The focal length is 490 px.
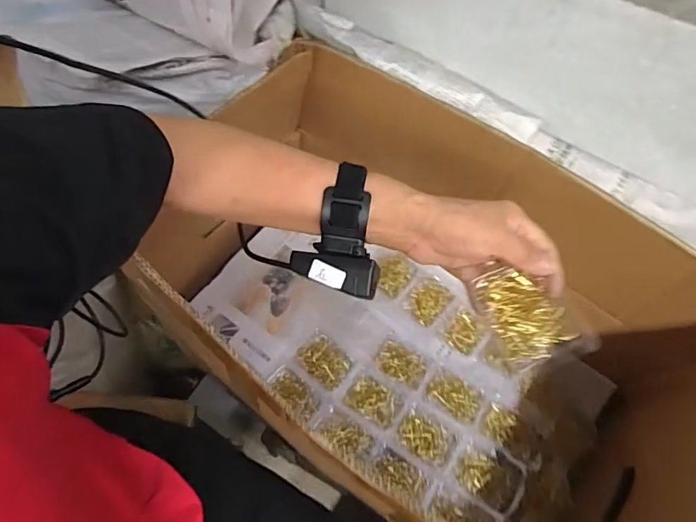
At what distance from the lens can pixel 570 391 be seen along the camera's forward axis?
690mm

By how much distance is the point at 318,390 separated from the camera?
67.1 cm

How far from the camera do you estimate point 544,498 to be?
642 mm

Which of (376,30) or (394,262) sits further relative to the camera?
(394,262)

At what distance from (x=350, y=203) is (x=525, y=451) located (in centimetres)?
47.1

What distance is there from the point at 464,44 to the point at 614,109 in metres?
0.185

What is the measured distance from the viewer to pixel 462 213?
1.194 ft

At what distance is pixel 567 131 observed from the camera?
612 millimetres

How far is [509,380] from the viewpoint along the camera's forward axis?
70.4 centimetres

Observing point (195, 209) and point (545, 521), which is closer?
point (195, 209)

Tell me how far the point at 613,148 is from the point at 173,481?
0.603 metres

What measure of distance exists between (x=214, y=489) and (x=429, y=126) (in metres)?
0.454

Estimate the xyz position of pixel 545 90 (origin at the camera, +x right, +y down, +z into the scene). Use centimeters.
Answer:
(23.4, -20.2, 59.1)

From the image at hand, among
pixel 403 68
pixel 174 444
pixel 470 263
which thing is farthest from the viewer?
pixel 403 68

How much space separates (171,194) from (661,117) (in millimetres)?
511

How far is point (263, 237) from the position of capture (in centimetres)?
76.7

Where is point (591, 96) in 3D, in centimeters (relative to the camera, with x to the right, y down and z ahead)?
(27.6, -18.7, 56.8)

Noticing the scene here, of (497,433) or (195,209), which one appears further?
(497,433)

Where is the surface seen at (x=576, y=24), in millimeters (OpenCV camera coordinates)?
(236, -245, 517)

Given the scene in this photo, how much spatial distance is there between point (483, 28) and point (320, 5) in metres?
0.242

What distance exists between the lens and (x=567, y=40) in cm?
53.5

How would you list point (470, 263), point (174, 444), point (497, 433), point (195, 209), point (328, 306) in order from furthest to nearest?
point (328, 306) > point (497, 433) > point (174, 444) > point (470, 263) > point (195, 209)

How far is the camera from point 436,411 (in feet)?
2.202
